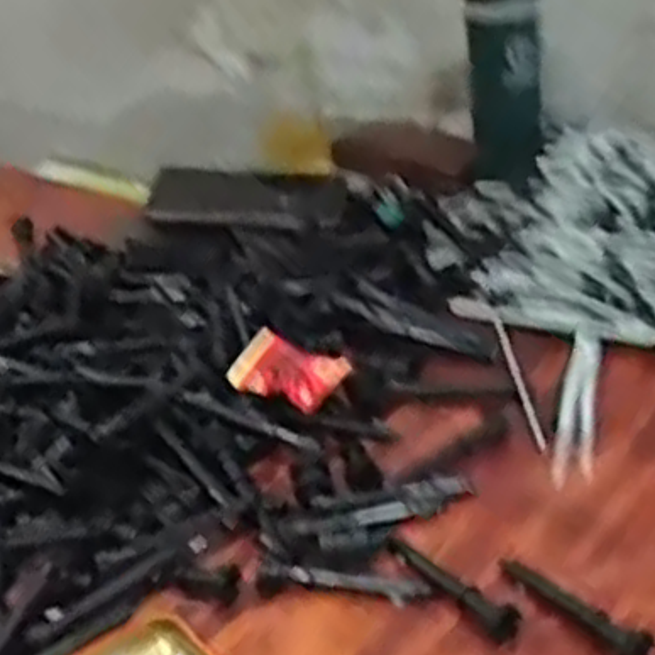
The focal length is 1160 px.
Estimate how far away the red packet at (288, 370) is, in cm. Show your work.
Edge pixels: (238, 355), (335, 390)
True size ≈ 6.6 cm
Size in pixels = √((335 − 238)² + (390 − 355)²) = 103 px
Distance from the camera = focal length × true size / size in pixels = 1160 × 6.6 / 103 = 74.3 cm
